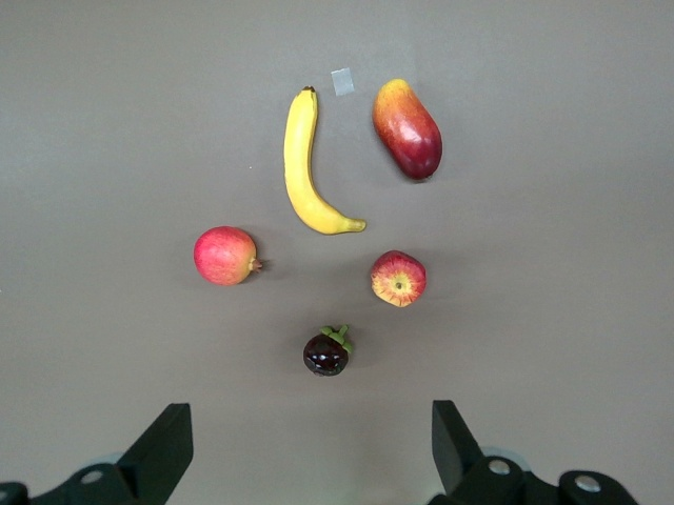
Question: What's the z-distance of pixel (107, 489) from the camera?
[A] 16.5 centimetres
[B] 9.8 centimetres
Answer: B

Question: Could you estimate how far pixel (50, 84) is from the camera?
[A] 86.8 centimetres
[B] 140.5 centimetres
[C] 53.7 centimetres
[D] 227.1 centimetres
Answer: C

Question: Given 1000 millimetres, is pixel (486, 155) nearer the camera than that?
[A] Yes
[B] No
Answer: A

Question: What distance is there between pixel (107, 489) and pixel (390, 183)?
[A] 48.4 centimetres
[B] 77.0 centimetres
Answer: A

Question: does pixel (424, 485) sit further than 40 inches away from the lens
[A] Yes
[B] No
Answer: B

